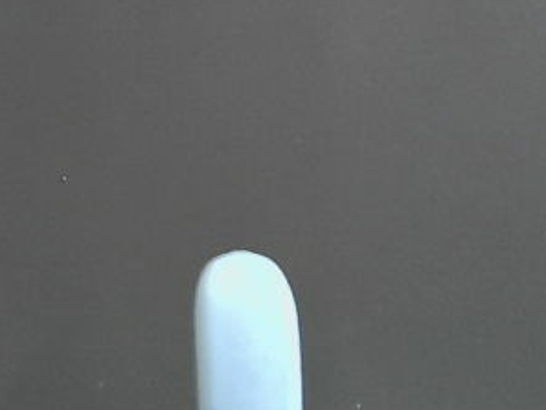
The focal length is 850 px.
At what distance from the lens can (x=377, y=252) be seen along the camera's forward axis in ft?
0.807

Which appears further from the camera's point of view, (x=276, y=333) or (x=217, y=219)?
(x=217, y=219)

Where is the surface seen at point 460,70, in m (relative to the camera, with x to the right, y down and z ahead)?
(0.053, -0.039, 0.248)

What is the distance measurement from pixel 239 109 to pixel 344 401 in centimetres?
8.7

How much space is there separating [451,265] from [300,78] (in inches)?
2.67

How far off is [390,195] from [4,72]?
128 mm

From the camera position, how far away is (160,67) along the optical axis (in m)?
0.260

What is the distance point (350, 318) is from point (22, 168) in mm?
110

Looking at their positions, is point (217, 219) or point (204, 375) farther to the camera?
point (217, 219)

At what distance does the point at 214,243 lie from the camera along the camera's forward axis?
0.252 meters

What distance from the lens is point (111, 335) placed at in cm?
25.3

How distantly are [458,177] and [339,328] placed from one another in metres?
0.054

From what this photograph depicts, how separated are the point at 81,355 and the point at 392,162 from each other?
4.21 inches

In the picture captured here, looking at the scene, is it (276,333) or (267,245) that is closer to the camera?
(276,333)

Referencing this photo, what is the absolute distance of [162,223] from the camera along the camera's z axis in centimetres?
25.4

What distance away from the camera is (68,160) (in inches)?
10.24

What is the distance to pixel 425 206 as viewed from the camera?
24.6 cm

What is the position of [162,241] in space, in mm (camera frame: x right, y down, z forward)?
(-33, 11, 254)

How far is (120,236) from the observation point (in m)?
0.256

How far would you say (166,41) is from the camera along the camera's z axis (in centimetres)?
26.0

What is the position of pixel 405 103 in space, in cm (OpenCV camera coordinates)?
(3.8, -2.9, 24.9)
